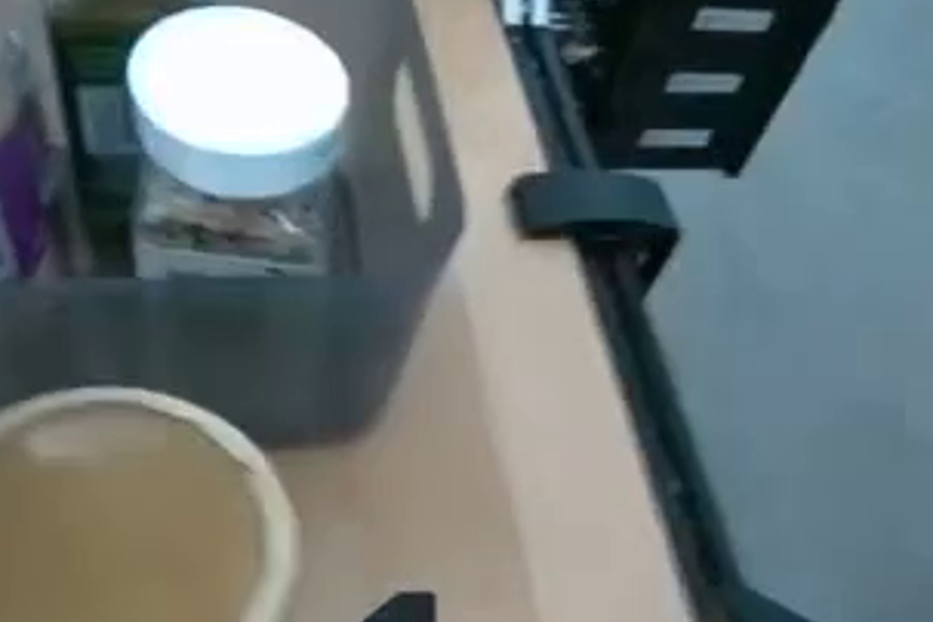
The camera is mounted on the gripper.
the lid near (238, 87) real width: 4.3 centimeters
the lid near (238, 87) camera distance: 20.5 centimeters
